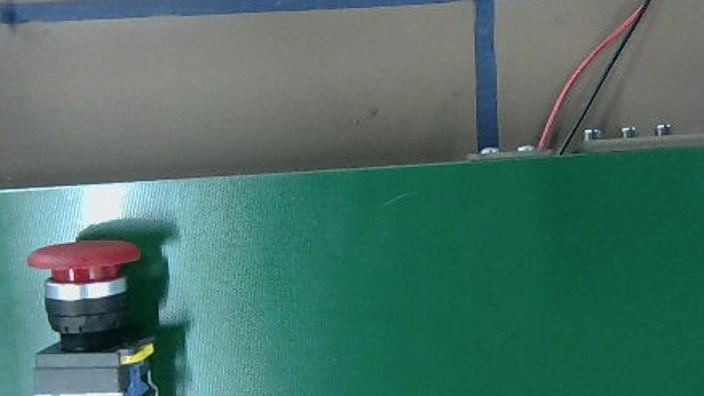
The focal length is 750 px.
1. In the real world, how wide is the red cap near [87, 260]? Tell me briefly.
Best guess: 1.7 cm.
